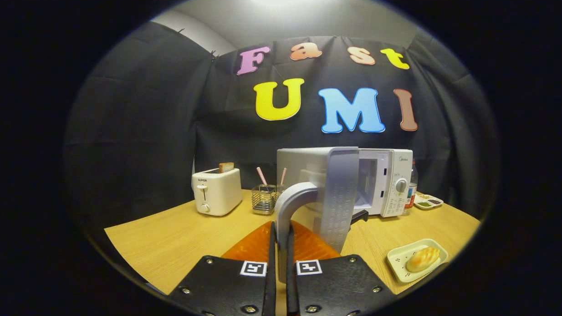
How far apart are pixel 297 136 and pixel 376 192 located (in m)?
0.515

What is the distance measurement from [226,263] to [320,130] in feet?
2.499

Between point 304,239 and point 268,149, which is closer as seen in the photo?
point 304,239

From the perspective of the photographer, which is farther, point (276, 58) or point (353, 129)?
point (276, 58)

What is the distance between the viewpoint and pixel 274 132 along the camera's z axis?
0.805m

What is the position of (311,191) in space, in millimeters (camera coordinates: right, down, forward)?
(25, 32, 117)

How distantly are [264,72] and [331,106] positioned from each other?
51.0 cm

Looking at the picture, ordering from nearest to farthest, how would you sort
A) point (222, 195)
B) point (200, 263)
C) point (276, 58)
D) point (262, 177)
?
point (200, 263), point (222, 195), point (262, 177), point (276, 58)

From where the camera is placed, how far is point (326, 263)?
0.059 meters

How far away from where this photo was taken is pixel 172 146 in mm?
732

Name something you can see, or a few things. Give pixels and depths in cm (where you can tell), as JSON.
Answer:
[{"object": "pale tray", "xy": [397, 260]}, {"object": "microwave door", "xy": [338, 199]}, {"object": "golden bun", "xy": [422, 259]}, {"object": "white toaster", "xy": [216, 192], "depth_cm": 44.9}, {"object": "orange mat", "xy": [304, 244], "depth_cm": 9.1}, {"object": "tabletop", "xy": [167, 239], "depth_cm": 25.7}]

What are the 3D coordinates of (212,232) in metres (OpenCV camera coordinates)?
(-0.198, 0.246, 0.347)

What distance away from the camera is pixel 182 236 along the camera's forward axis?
297 millimetres

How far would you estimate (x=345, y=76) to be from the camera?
0.687 m

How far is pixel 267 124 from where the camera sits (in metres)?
0.812

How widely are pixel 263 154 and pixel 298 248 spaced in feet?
2.476

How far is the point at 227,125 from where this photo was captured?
2.834 ft

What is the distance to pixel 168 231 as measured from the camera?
300 millimetres
